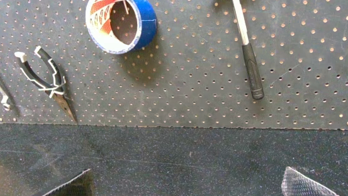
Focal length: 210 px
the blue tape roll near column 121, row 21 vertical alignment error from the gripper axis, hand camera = up 1.5in
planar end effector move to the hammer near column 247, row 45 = right 3.3in, then up 0.4in
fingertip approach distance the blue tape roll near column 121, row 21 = 11.5in
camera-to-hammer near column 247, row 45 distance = 12.0in
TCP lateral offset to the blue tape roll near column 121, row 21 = left 4.6in
